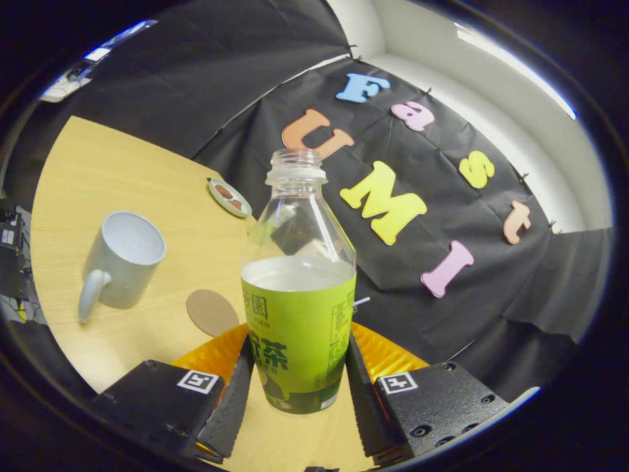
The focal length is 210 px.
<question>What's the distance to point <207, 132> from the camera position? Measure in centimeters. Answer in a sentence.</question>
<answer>The camera is separated from point <207, 132> by 94.4 cm.</answer>
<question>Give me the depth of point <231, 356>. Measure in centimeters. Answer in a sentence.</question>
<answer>Along the camera's viewing axis, point <231, 356> is 8.8 cm out.</answer>
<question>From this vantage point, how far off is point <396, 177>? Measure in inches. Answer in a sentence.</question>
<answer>Along the camera's viewing axis, point <396, 177> is 33.6 in out.</answer>
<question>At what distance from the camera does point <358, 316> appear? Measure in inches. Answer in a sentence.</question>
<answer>From the viewpoint of this photo, point <358, 316> is 31.7 in away.</answer>
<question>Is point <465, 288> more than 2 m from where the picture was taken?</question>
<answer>no</answer>
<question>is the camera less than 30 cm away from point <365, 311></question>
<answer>no</answer>
